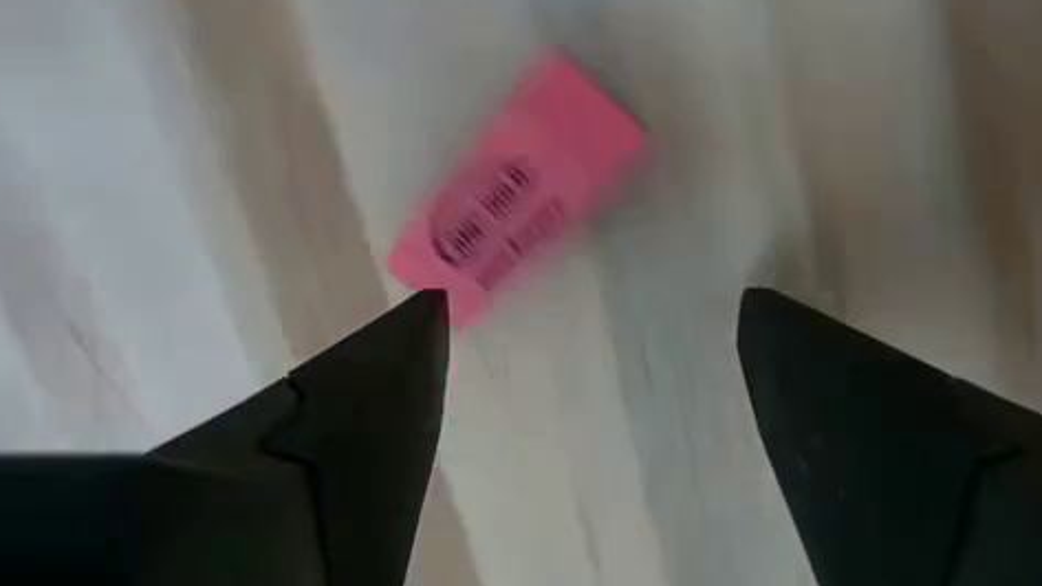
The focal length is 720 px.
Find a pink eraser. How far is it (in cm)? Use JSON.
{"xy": [560, 148], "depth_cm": 10.8}
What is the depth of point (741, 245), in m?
0.108
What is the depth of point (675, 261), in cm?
11.3
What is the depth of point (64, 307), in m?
0.183
